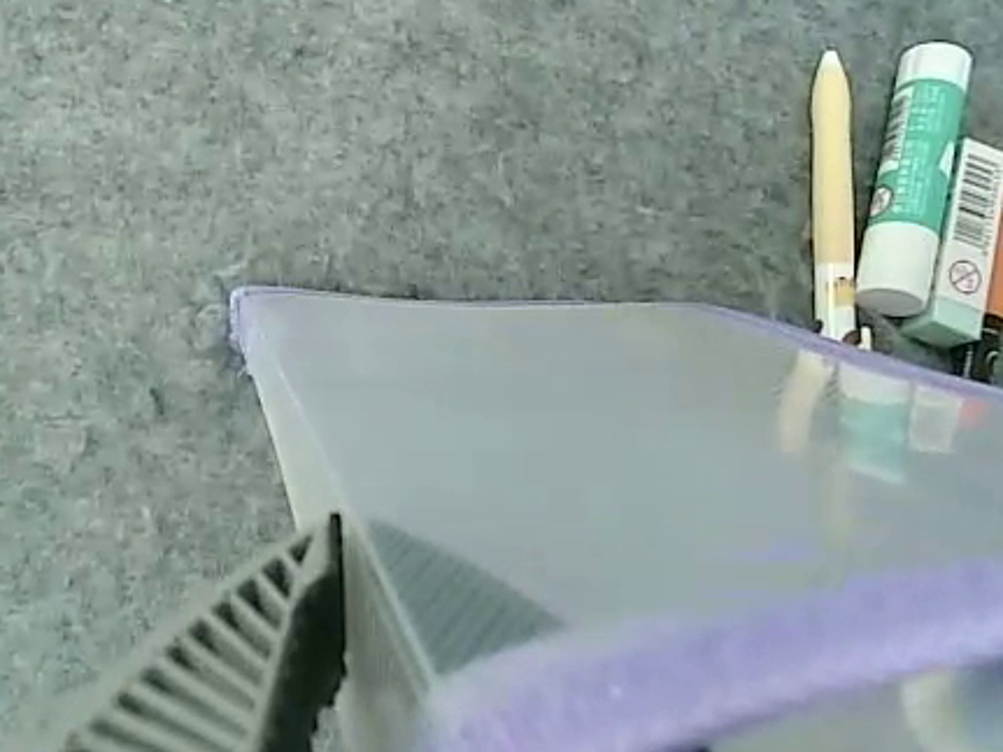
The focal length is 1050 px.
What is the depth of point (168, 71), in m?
0.28
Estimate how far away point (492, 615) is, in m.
0.11
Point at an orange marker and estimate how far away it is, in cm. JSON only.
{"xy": [976, 362], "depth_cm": 30.5}
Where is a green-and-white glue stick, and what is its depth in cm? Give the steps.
Position in the image: (908, 201)
Edges: (887, 315), (939, 43)
Span in pixels = √((939 − 887)² + (315 − 43)²) = 277 px
Real span ≈ 8.3 cm
Distance = focal length × real span / span in pixels = 1050 × 8.3 / 277 = 31.5 cm
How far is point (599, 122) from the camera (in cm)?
30.3
